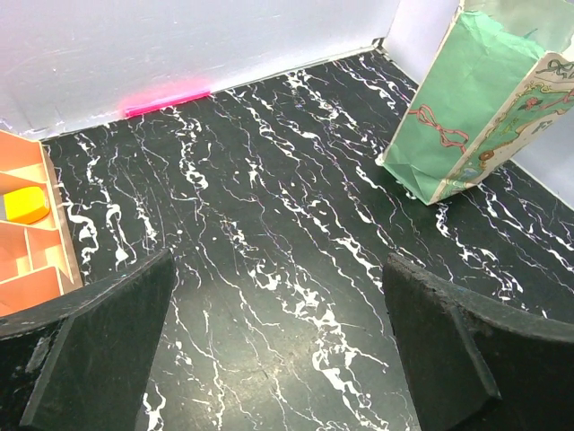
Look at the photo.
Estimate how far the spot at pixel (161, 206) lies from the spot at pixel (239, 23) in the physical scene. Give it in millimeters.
361 mm
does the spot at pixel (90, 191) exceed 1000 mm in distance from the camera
no
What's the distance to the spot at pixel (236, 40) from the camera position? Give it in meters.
0.641 m
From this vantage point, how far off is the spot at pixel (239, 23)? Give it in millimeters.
620 mm
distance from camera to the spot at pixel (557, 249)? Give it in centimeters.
54.7 cm
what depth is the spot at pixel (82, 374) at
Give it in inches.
3.3 in
